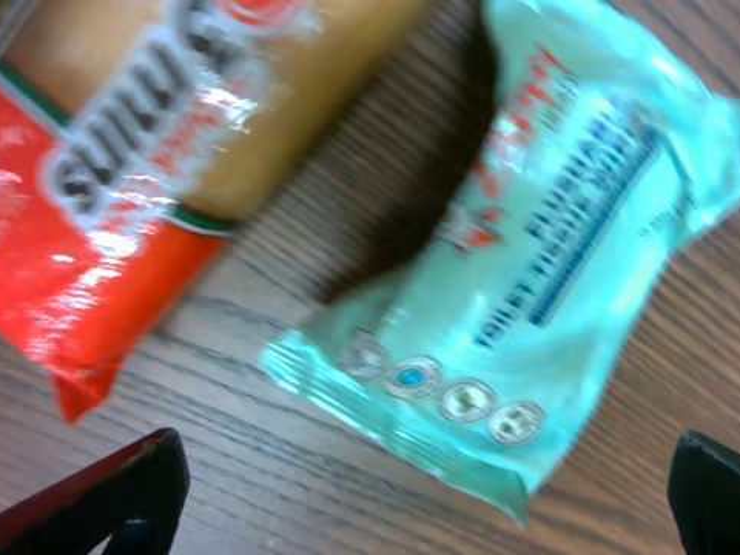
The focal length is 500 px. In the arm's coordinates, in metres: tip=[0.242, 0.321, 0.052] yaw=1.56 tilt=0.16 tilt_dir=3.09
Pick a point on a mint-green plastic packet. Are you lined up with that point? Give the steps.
Mint-green plastic packet: at (455, 359)
Going straight down, the gripper lands at: (425, 337)
Offset right in the image ≈ 0.007 m
Offset up in the image ≈ 0.012 m, after correcting for the viewing angle (in raw pixels, the point is below the landing spot)
Image right, in the arm's axes = (cos(yaw), sin(yaw)) = (cos(1.56), sin(1.56)) = (0.011, 1.000)
Image up, in the arm's axes = (-sin(yaw), cos(yaw)) = (-1.000, 0.011)
Move = offset right × image right + offset up × image up = 0.007 × (0.011, 1.000) + 0.012 × (-1.000, 0.011) = (-0.012, 0.007) m
Target = tip + move = (0.242, 0.321) + (-0.012, 0.007) = (0.230, 0.328) m
Length of the move = √((-0.012)² + 0.007²) = 0.014 m
Lined up (within 0.02 m)? 0.014 < 0.02, so yes
